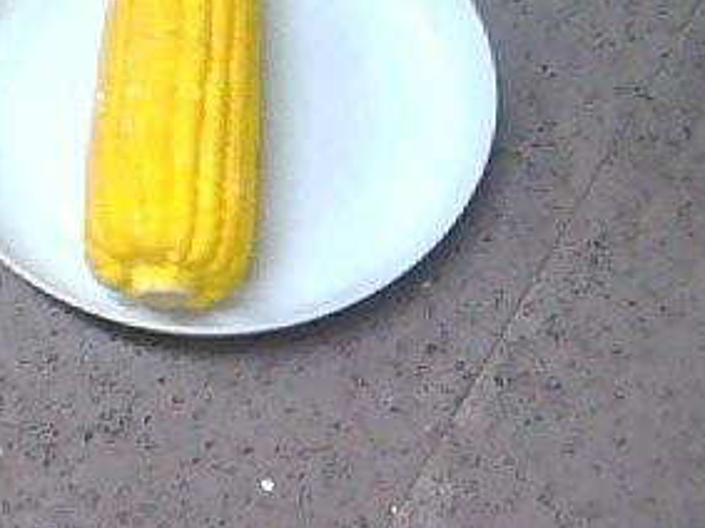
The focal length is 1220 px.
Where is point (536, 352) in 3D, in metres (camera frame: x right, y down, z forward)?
(0.057, 0.028, 0.385)

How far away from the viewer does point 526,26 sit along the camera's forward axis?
44.6cm

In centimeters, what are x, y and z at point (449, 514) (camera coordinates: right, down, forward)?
(2.8, 7.3, 35.6)

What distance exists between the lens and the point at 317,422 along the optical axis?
36.5cm

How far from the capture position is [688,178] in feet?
1.388

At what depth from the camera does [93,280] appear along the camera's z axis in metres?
0.370

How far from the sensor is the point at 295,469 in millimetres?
357

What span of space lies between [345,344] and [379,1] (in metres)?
0.130

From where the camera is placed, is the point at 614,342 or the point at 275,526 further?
the point at 614,342

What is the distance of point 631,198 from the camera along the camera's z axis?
416mm

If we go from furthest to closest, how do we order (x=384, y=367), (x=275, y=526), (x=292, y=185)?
(x=292, y=185) > (x=384, y=367) > (x=275, y=526)

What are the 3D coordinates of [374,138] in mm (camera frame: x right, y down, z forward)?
(7, -42, 413)

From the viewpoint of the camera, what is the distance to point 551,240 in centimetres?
40.5

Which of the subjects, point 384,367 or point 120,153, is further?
point 384,367

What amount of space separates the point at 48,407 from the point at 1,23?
0.139 meters

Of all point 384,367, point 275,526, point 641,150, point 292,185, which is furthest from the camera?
point 641,150

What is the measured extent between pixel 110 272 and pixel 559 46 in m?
0.187

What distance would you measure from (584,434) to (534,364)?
2.6cm

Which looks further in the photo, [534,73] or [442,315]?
[534,73]

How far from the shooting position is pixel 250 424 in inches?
14.25

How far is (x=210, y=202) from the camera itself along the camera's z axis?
34.5cm

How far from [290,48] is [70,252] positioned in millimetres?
108
